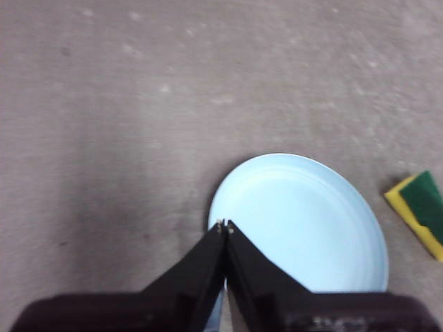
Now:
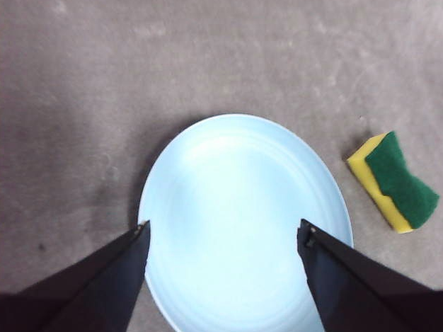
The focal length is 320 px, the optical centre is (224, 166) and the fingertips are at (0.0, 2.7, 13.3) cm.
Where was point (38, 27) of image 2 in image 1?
[152, 101]
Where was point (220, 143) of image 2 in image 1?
[270, 175]
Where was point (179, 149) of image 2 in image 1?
[238, 177]
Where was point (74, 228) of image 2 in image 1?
[167, 226]
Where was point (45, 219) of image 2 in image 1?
[149, 219]
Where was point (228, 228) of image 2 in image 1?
[276, 239]
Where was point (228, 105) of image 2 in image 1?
[277, 149]
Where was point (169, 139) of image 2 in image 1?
[230, 170]
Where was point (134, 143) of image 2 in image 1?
[207, 173]
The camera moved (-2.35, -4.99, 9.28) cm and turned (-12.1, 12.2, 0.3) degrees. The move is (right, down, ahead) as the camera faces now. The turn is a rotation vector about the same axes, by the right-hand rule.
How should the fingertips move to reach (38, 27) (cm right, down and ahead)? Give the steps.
Match in image 1: (152, 101)
Lens distortion: small
Without the rotation = (152, 101) rotated by (12.1, -12.2, -0.3) degrees = (66, 18)
Disparity in x = 66 − 38 = 28 px
Pixels from centre = 66 − 224 = -158 px
Depth = (focal length × move right − pixels from centre × move ahead) / disparity = (320 × (-2.35) − (-158) × 9.28) / 28 = (-752 − (-1466.24)) / 28 = 714.24 / 28 = 25.5 cm
Right of the camera = (x − centre x) × depth / focal length = (38 − 224) × 25.5 / 320 = -14.8 cm
Down from the camera = (y − centre y) × depth / focal length = (27 − 166) × 25.5 / 320 = -11.1 cm
Offset = (right, down, depth) − fingertips = (-14.8, -11.1, 25.5) − (0.0, 2.7, 13.3) = (-14.8, -13.8, 12.2) cm
Would the fingertips close on that exact spot? no
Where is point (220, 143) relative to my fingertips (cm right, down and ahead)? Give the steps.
Match in image 1: (270, 175)
Lens distortion: small
Without the rotation = (270, 175) rotated by (12.1, -12.2, -0.3) degrees = (201, 107)
Disparity in y = 107 − 143 = -36 px
Pixels from centre = 107 − 166 = -59 px
Depth = (focal length × move down − pixels from centre × move ahead) / disparity = (320 × (-4.99) − (-59) × 9.28) / (-36) = (-1596.8 − (-547.52)) / (-36) = -1049.28 / (-36) = 29.1 cm
Right of the camera = (x − centre x) × depth / focal length = (220 − 224) × 29.1 / 320 = -0.4 cm
Down from the camera = (y − centre y) × depth / focal length = (143 − 166) × 29.1 / 320 = -2.1 cm
Offset = (right, down, depth) − fingertips = (-0.4, -2.1, 29.1) − (0.0, 2.7, 13.3) = (-0.4, -4.8, 15.8) cm
Would the fingertips close on that exact spot? no
